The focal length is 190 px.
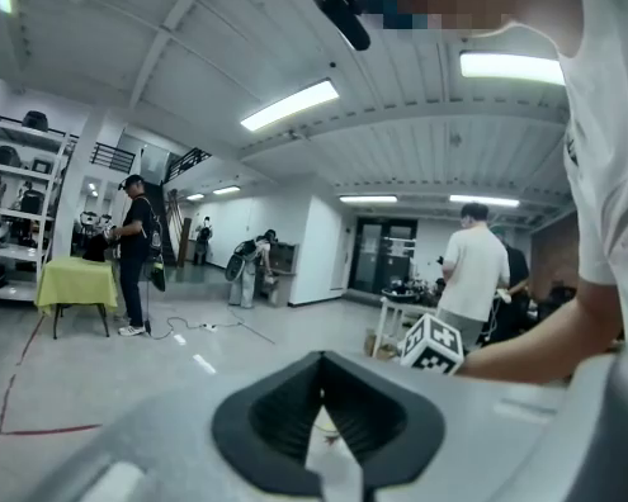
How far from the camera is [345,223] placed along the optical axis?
4.95m

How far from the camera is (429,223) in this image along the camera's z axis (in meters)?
4.48

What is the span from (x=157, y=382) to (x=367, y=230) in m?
5.16

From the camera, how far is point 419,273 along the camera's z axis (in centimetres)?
452.4

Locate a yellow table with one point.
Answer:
(71,283)

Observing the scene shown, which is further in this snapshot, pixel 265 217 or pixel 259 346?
pixel 265 217

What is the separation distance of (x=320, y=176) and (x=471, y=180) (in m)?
2.99

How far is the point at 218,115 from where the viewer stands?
7.588 feet

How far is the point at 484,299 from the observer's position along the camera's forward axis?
1.06m

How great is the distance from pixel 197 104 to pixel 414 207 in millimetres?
4592

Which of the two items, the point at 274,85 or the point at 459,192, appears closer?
the point at 274,85

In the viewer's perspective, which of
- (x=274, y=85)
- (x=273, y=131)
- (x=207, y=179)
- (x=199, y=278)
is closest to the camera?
(x=274, y=85)

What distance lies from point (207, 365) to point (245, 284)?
1.84 m

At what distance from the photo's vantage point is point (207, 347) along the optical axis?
165.3 centimetres

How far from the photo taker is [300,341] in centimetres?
229.0

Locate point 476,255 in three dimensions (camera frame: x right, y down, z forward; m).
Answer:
(1.150, 0.021, 1.126)

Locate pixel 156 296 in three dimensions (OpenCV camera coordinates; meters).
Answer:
(-2.454, 0.686, 2.426)

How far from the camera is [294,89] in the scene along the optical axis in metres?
1.82
